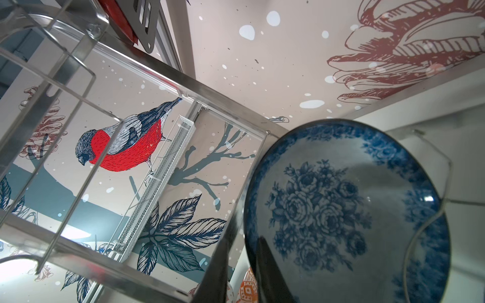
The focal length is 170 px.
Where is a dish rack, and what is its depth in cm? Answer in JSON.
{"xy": [86, 26], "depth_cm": 14.8}
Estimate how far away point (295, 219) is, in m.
0.136
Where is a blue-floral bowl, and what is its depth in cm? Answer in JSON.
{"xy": [342, 198], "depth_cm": 14.0}
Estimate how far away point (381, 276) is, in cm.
11.1
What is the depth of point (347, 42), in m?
0.246
